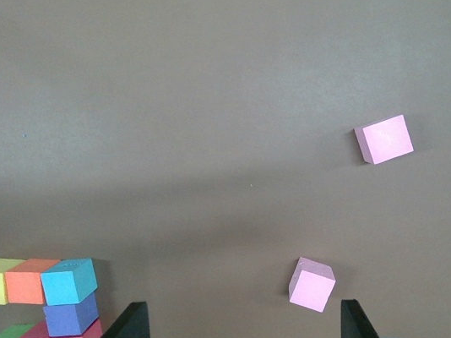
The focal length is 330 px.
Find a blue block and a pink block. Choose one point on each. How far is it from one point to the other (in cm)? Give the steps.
Blue block: pixel (68, 281), depth ≈ 56.0 cm
Pink block: pixel (312, 280), depth ≈ 53.6 cm
Offset across the image ≈ 41.8 cm
Depth offset = 56.0 - 53.6 = 2.4 cm
Straight-line distance = sqrt(offset across the image^2 + depth offset^2) = sqrt(41.8^2 + 2.4^2) = 41.9 cm
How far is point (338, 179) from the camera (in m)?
0.565
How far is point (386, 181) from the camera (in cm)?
56.2
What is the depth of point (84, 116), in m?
0.569
